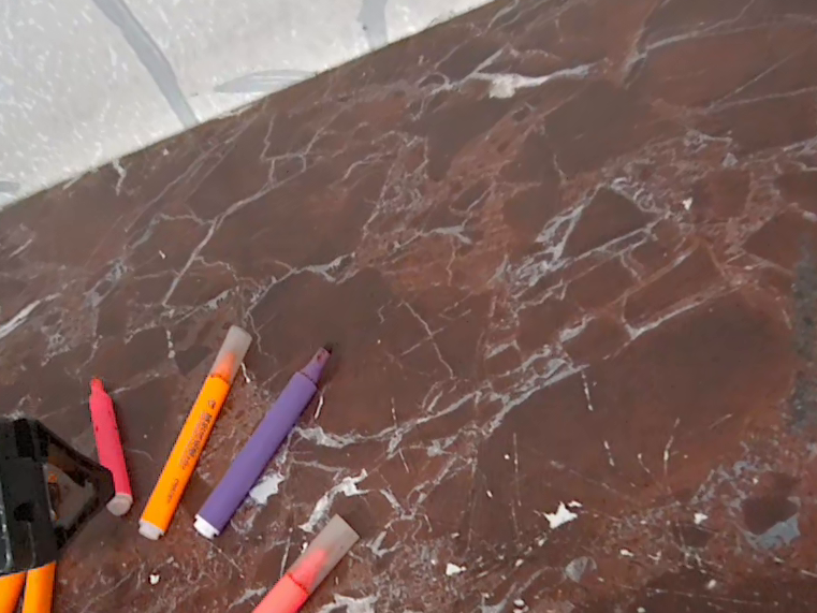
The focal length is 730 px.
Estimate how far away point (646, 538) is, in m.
0.28
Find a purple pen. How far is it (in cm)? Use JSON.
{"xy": [271, 434], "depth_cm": 40.0}
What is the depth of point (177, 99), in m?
0.70
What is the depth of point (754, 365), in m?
0.30
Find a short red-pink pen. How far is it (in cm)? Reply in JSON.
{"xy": [300, 581], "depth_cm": 33.8}
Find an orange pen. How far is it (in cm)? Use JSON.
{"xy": [214, 393], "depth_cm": 44.1}
